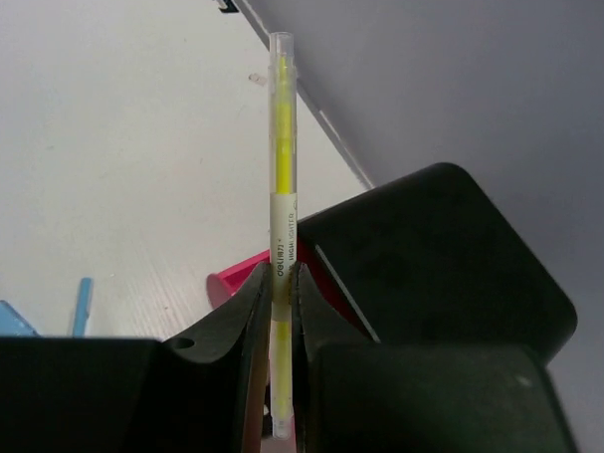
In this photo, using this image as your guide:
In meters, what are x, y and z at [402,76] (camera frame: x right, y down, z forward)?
(0.127, -0.190, 0.492)

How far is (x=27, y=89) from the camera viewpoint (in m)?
0.45

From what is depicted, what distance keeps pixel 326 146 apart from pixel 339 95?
8.3 centimetres

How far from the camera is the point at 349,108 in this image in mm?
581

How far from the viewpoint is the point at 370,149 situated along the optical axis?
1.883 feet

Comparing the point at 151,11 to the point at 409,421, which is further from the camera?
the point at 151,11

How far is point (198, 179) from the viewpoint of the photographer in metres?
0.47

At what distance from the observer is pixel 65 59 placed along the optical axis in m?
0.49

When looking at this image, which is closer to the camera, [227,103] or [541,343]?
[541,343]

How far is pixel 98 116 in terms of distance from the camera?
46.8 centimetres

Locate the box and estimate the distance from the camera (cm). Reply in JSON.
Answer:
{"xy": [438, 254], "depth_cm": 29.6}

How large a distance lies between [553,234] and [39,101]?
1.944ft

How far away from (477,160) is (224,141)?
1.032ft

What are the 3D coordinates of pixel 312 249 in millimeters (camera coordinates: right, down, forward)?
(7, 15, 263)

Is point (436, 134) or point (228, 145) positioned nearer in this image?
point (436, 134)

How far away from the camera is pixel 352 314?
0.25 meters

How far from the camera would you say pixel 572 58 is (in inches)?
13.54

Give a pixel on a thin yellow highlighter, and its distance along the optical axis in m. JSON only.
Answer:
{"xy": [281, 144], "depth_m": 0.130}

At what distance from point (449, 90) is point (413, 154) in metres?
0.10
